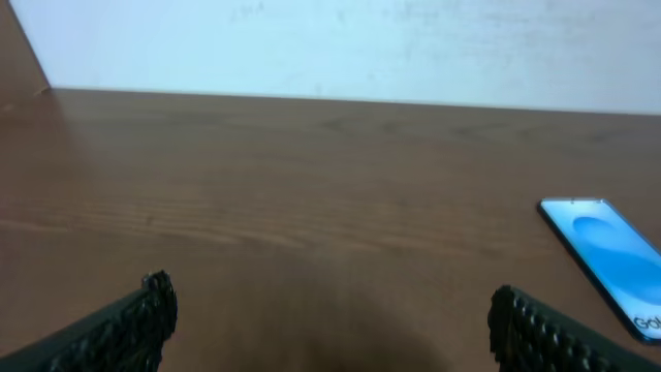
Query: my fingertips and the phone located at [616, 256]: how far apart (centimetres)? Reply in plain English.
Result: The fingertips are 31.9 centimeters from the phone located at [616, 256].
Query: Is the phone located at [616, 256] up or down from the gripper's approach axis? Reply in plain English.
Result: To aim directly at the phone located at [616, 256], the end effector must shift, in its own frame, down.
